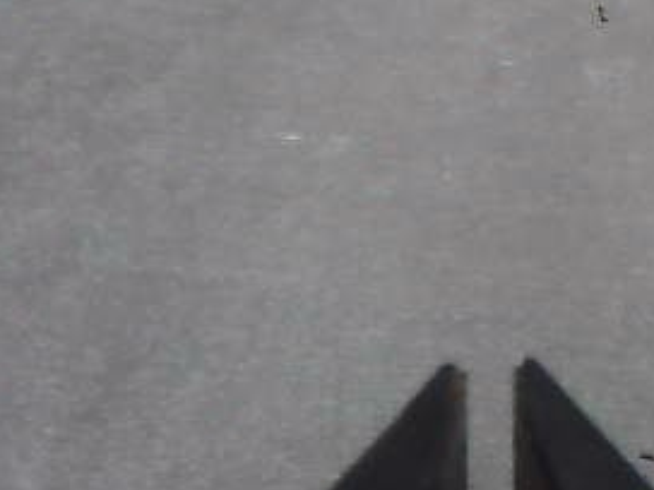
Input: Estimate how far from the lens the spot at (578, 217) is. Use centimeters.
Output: 34.2
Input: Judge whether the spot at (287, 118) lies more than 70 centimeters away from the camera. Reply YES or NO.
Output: NO
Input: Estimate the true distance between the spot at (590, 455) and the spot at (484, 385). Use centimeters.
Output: 19.0
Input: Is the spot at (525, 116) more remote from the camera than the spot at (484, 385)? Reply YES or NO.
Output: YES
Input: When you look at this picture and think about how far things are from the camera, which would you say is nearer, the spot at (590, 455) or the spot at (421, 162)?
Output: spot at (590, 455)
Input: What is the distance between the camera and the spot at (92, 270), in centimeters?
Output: 31.7
